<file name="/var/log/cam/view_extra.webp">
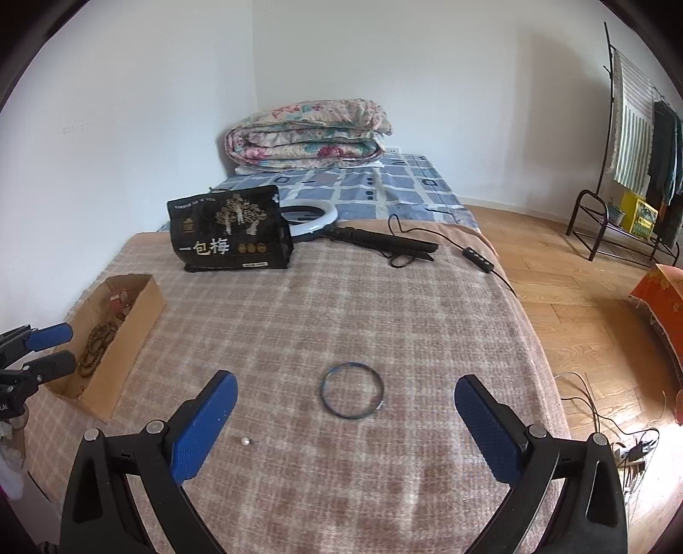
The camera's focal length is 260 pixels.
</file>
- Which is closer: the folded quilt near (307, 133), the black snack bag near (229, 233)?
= black snack bag
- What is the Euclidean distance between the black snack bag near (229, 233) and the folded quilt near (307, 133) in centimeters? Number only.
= 80.8
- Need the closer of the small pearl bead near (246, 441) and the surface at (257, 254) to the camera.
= small pearl bead near (246, 441)
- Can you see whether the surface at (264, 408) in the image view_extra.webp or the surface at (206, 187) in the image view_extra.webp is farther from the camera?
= surface at (206, 187) in the image view_extra.webp
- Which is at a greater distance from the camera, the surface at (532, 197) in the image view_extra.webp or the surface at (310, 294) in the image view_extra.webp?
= surface at (532, 197) in the image view_extra.webp
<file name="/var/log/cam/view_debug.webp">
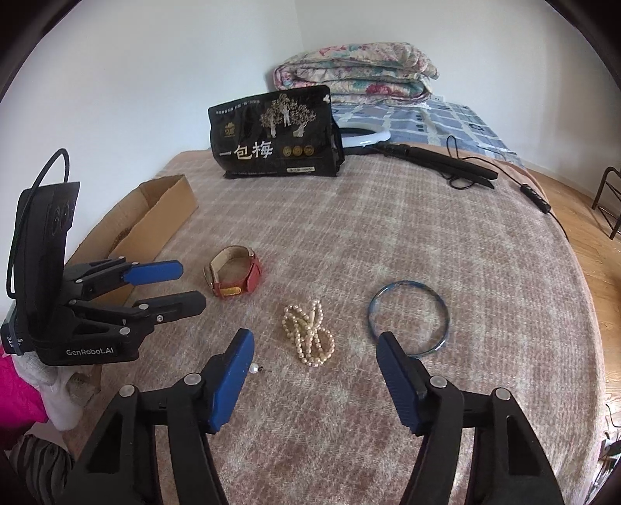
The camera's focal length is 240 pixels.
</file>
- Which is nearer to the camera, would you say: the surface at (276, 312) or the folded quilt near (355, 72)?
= surface at (276, 312)
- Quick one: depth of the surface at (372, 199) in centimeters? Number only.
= 30.1
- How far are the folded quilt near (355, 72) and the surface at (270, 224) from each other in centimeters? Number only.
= 96.6
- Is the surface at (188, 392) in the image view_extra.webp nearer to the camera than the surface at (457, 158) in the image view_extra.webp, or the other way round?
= surface at (188, 392) in the image view_extra.webp
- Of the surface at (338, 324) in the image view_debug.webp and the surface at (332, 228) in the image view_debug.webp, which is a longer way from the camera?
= surface at (332, 228) in the image view_debug.webp
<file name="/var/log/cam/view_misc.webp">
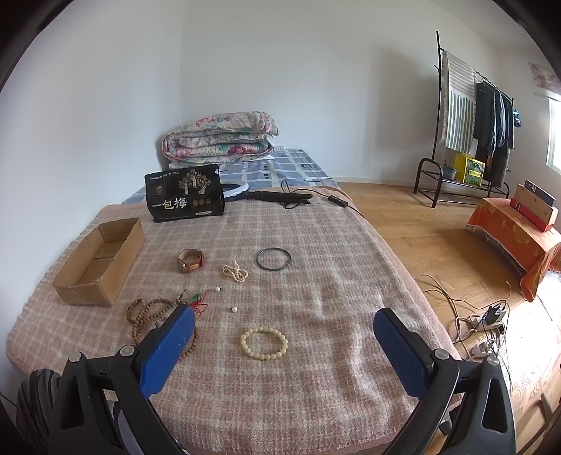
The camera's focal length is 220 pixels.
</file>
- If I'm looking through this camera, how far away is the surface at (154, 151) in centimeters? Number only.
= 110.0
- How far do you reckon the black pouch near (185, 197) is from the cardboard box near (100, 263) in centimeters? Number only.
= 30.6
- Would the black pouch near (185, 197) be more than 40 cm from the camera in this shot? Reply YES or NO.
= YES.
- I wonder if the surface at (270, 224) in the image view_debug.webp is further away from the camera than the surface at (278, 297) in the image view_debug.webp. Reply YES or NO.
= YES.
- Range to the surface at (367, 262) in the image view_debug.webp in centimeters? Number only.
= 22.7
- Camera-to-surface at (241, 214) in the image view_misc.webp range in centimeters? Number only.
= 60.7
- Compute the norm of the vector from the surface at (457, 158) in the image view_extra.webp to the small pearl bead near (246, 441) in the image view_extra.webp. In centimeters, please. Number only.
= 171.9
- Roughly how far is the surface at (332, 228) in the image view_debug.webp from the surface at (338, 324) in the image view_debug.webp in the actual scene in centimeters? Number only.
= 12.0
